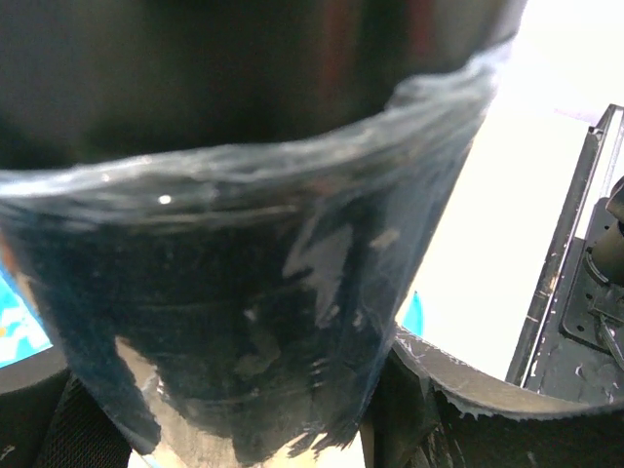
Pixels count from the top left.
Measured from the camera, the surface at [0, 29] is 38 mm away.
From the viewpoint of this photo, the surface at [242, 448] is 86 mm away.
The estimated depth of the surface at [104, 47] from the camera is 40 mm.
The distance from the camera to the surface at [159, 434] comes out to 81 mm.
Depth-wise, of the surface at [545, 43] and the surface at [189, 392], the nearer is the surface at [189, 392].
